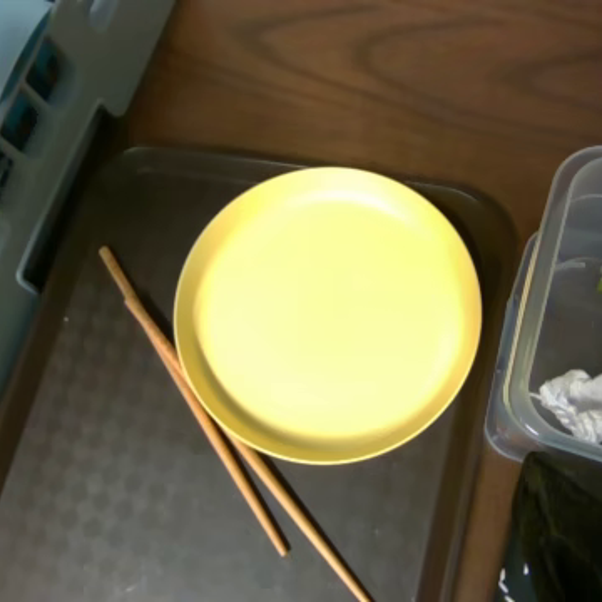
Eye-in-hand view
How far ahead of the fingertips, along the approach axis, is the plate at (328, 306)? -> around 24.3 centimetres
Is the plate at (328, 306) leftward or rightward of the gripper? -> right
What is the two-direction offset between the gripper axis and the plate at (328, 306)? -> 5.6 centimetres to the right, 7.8 centimetres down
